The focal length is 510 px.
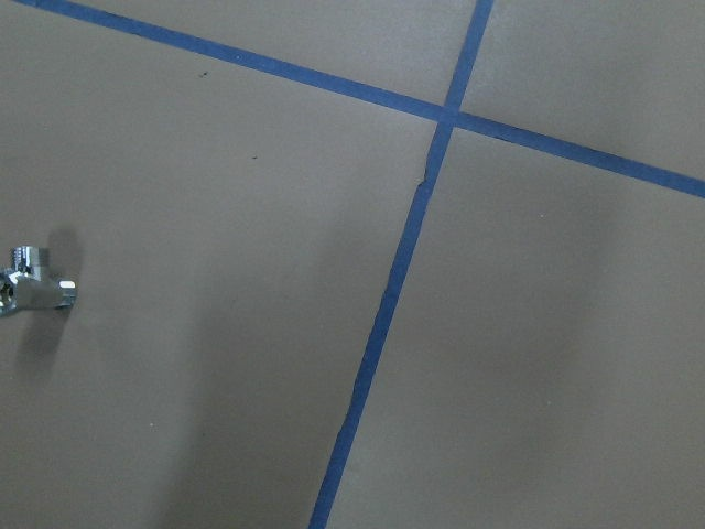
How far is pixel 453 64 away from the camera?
0.32 m

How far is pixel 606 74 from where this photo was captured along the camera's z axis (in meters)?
0.31

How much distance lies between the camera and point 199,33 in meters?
0.33

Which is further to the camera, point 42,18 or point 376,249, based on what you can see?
point 42,18

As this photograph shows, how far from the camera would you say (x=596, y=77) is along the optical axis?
12.29 inches

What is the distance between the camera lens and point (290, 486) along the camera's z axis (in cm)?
31.0

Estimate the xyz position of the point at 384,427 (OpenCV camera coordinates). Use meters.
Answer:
(0.019, 0.099, 0.309)

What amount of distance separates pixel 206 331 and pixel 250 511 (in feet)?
0.37

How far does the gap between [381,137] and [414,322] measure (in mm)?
117

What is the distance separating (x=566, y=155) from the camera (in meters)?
0.31

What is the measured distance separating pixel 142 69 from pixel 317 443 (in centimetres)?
26.4

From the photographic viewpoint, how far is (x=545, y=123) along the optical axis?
31.3 cm

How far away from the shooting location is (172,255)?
1.064 feet

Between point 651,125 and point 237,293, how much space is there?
27.4 centimetres

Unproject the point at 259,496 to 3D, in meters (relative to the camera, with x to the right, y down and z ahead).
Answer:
(-0.058, 0.143, 0.311)

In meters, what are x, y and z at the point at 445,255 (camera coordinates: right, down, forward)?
(0.056, -0.005, 0.312)

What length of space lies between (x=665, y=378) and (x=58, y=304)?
0.37 meters

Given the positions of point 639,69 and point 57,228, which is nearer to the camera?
point 639,69

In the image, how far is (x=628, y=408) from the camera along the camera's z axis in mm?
299

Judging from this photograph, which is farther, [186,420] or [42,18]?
[42,18]
